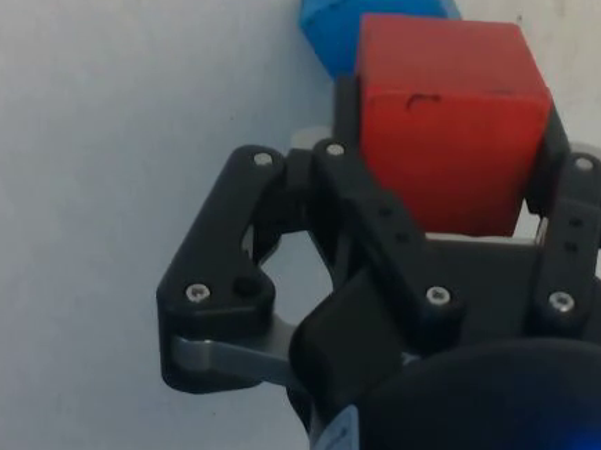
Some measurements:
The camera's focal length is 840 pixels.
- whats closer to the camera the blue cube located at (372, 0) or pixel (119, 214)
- Between the blue cube located at (372, 0) and pixel (119, 214), the one closer to the camera is the blue cube located at (372, 0).
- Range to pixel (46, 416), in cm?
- From the lens, pixel (46, 416) is about 51.0 cm away.
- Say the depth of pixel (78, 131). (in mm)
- The range from the camera to pixel (78, 131) is 398 mm.
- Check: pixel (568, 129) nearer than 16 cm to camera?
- no
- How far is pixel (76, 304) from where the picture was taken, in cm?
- Pixel (76, 304) has a depth from the camera of 45.8 cm.
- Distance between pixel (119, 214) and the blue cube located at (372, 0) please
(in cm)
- The Euclidean distance from pixel (119, 214) to the blue cube located at (372, 0) measures 18.5 cm.
